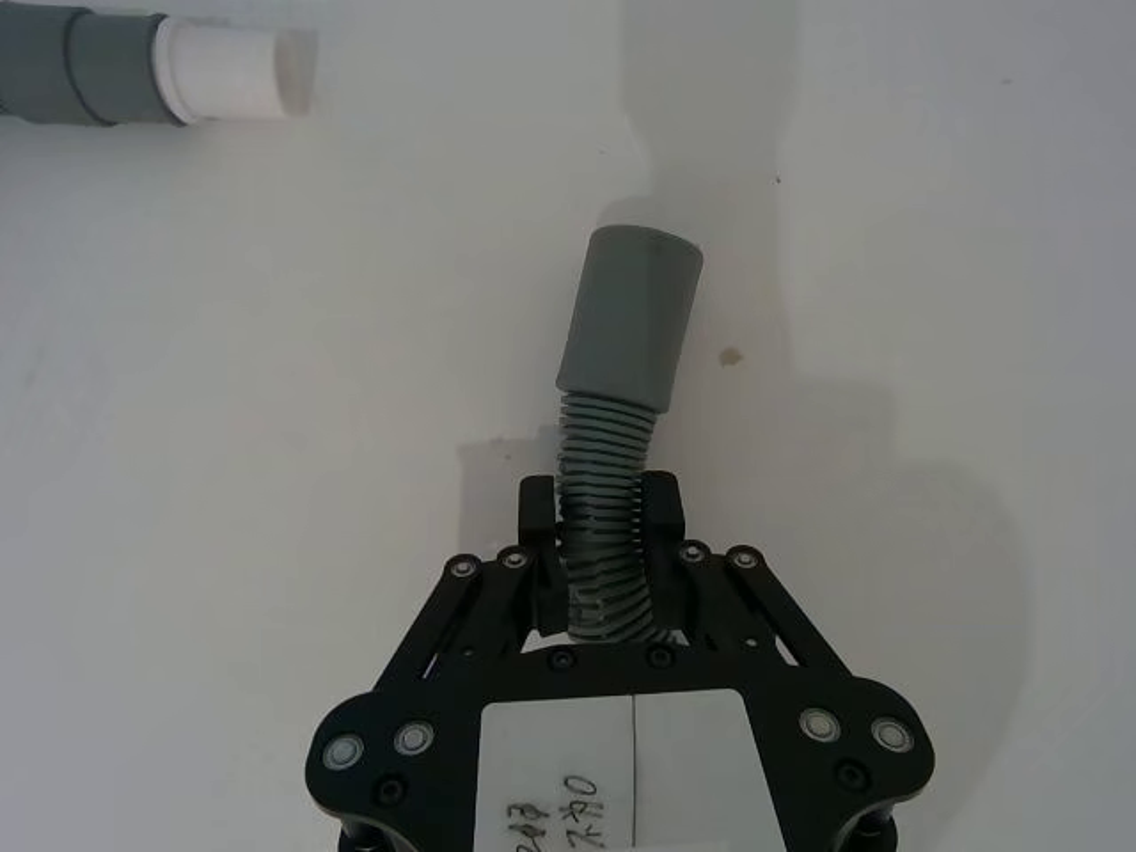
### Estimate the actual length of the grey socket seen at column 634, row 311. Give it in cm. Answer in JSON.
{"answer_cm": 4.2}

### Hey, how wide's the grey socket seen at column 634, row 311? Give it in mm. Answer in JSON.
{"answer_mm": 28}

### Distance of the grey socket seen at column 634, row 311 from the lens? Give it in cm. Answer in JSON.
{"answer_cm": 17.0}

